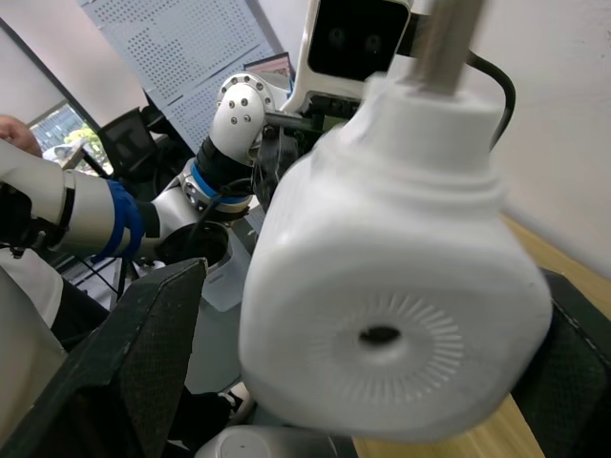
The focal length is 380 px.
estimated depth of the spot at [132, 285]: 7.8 cm
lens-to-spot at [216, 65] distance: 118.2 cm
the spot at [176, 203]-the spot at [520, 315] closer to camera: the spot at [520, 315]
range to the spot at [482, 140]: 6.0 cm
